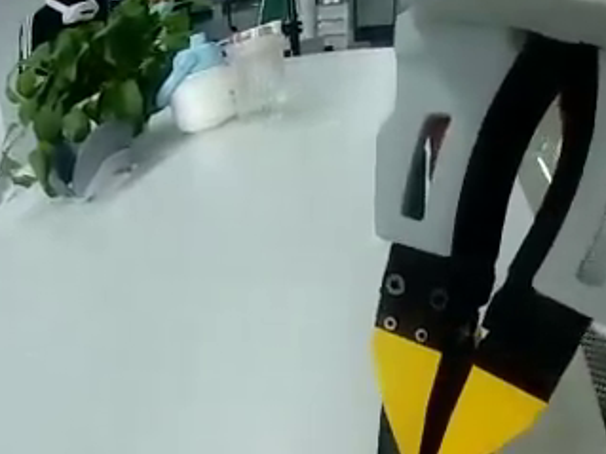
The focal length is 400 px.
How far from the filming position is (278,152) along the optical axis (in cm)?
43.1

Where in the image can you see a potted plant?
[90,73]

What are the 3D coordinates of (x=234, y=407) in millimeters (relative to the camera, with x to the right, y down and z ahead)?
(-34, 75, 164)

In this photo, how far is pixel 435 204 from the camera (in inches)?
3.52

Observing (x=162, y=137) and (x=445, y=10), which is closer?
(x=445, y=10)

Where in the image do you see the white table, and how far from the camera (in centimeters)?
(128, 413), 17.6 centimeters

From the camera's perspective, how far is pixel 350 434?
0.457ft

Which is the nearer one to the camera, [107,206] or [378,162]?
[378,162]

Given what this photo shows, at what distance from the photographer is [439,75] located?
87mm

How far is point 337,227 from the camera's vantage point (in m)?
0.272

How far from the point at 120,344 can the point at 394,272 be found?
0.193 meters

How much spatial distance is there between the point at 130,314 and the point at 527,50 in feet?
0.823

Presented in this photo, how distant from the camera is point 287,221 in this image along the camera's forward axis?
29.4cm

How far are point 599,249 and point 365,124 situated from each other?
0.428 m

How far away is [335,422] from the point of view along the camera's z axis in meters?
0.145

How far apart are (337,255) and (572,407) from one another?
0.158 m

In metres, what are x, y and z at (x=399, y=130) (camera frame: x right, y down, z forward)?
(0.022, -0.024, 0.096)

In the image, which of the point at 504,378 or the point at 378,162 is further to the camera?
the point at 378,162

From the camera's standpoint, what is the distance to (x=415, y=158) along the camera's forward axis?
9.3cm
